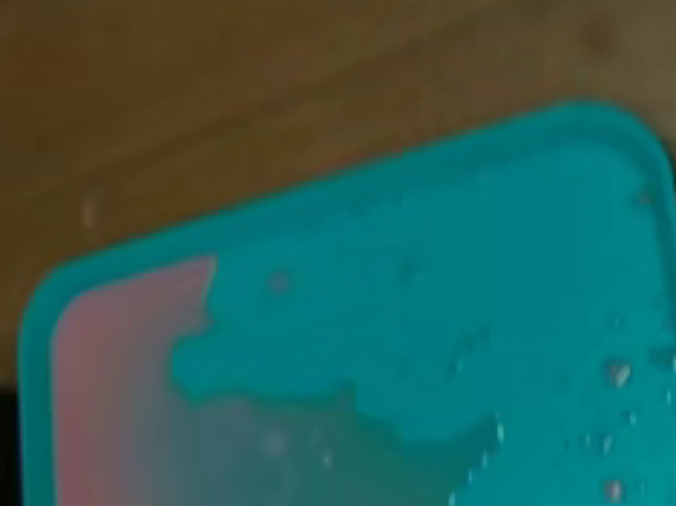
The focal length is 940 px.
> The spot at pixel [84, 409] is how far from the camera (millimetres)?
576 mm
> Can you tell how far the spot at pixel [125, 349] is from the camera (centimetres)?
56.8 cm
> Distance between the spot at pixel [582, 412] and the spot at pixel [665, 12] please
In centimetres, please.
18.8 cm
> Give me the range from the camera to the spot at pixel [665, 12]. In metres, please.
0.432 m
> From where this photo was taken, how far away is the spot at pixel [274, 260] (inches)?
20.5 in
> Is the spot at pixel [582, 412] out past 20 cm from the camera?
Yes
